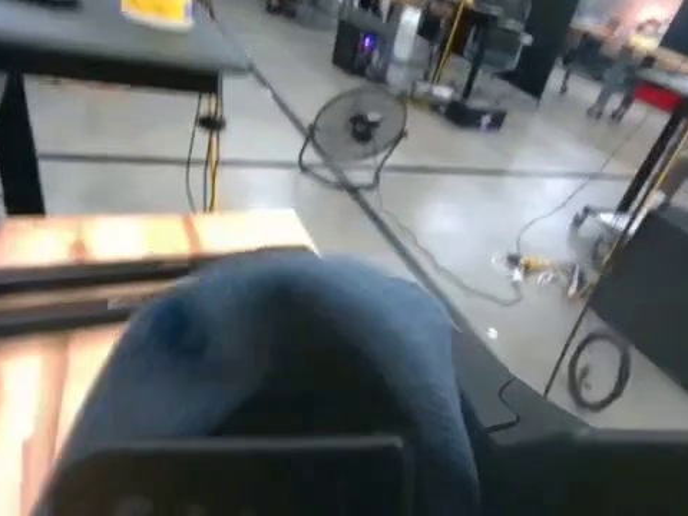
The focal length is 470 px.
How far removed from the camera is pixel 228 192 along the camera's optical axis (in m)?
2.406

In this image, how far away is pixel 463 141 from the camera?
397.7 cm

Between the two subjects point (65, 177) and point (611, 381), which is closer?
point (611, 381)

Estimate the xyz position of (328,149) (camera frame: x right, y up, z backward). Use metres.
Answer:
(-0.080, 0.624, -2.693)

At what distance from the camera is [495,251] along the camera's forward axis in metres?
2.515

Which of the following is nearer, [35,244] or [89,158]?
[35,244]

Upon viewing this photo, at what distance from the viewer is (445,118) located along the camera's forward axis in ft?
14.508

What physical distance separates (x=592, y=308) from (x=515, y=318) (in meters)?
0.451

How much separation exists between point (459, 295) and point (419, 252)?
343mm

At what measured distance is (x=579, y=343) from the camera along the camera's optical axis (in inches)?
72.84

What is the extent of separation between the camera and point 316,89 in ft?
13.858

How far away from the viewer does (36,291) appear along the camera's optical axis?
428 millimetres

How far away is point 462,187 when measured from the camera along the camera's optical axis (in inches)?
124.01

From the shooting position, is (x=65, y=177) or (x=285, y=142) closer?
(x=65, y=177)

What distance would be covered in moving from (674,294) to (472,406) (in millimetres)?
2217

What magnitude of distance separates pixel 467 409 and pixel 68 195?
239.3 cm

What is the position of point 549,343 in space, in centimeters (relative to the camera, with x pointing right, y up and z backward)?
(89.5, -37.1, -194.3)

